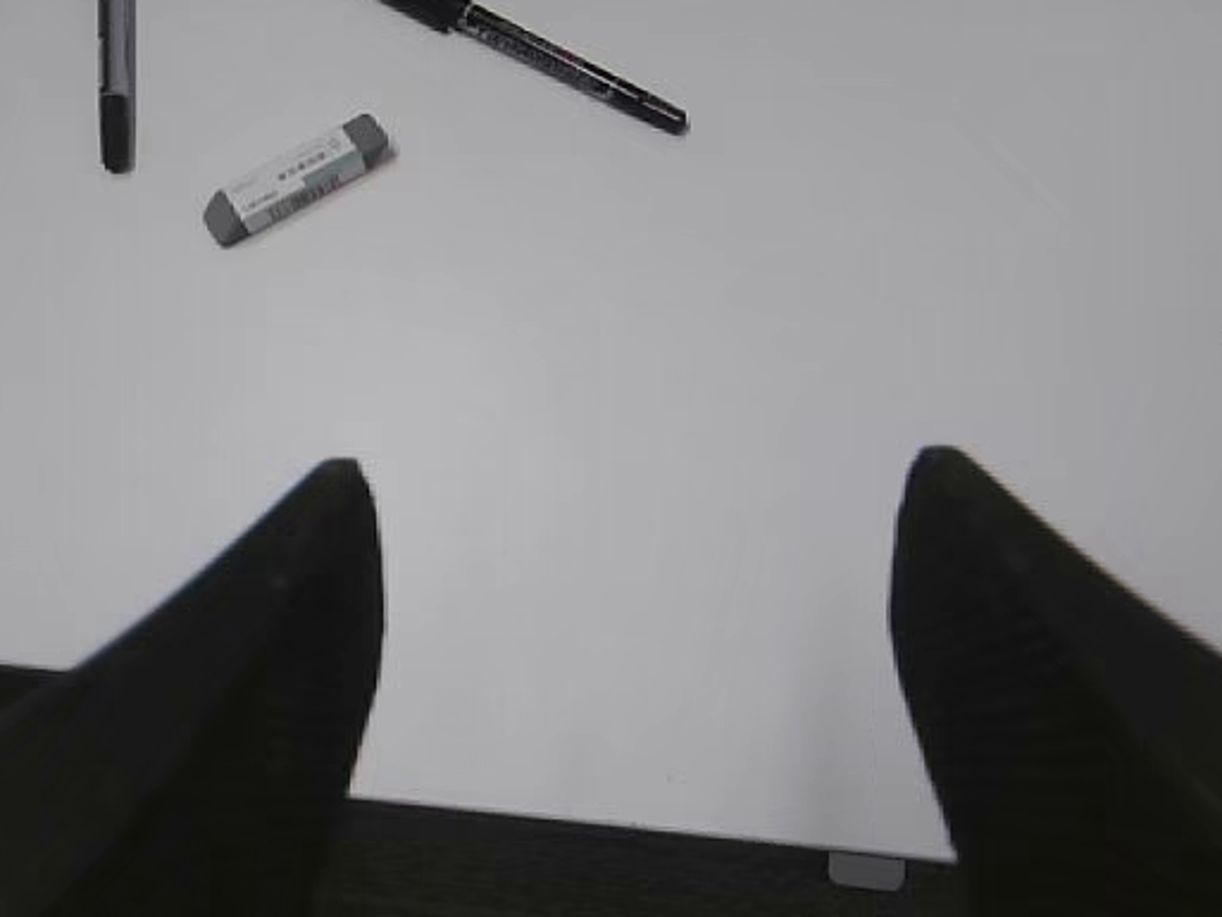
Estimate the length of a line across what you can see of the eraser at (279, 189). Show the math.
Actual size: about 6.5 cm
Opposite edges: (210, 228), (385, 131)
Size in pixels = sqrt((385 - 210)^2 + (228 - 131)^2) = 200 px
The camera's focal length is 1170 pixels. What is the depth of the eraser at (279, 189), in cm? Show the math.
Distance = focal length * actual size / size in pixels = 1170 * 6.5 / 200 = 38.0 cm
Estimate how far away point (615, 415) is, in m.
0.358
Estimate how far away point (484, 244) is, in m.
0.386
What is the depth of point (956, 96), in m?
0.412
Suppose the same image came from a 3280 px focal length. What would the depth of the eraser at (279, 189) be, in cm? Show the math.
Distance = focal length * actual size / size in pixels = 3280 * 6.5 / 200 = 106.6 cm
